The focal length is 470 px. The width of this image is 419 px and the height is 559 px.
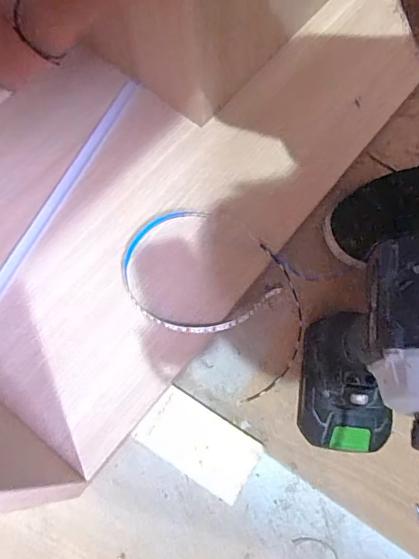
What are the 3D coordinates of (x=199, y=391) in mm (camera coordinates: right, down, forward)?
(-9, 112, 462)

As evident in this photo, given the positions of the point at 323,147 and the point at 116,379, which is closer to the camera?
the point at 116,379

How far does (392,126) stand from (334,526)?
1.489ft

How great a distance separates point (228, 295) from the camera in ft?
1.514

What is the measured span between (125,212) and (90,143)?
9.2 cm

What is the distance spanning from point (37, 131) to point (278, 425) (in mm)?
411

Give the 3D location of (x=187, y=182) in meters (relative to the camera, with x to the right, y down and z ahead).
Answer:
(-0.022, -0.102, 0.507)

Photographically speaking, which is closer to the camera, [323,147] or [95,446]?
[95,446]

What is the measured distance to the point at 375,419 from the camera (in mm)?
403

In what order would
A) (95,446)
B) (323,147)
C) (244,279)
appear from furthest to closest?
(323,147) → (244,279) → (95,446)

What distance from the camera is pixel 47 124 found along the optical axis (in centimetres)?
54.3

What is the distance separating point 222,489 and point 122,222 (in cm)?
27.9

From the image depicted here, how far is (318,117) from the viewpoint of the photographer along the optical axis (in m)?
0.538

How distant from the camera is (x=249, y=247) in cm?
48.4

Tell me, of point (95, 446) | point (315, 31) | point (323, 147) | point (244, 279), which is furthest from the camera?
point (315, 31)

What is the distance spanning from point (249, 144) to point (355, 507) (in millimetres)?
385

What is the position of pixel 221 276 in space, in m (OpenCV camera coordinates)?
(0.013, -0.002, 0.471)

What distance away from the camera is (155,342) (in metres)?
0.439

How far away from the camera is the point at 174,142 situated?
527 mm

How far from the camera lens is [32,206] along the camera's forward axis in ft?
1.711

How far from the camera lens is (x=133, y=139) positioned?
52.7 centimetres

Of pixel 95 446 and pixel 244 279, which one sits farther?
pixel 244 279

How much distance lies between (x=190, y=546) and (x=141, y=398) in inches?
5.62
